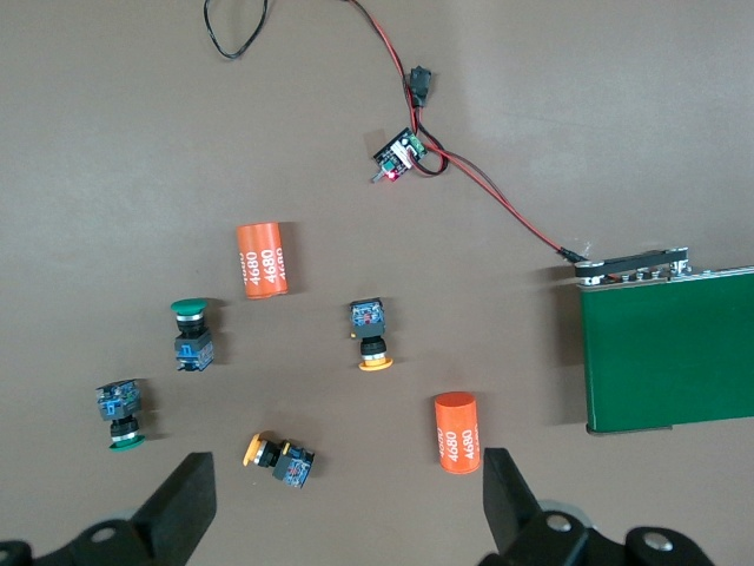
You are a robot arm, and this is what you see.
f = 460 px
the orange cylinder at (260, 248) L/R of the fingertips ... Left.
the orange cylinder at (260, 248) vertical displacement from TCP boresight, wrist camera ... Up by 76 mm.
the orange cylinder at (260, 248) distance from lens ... 486 mm.
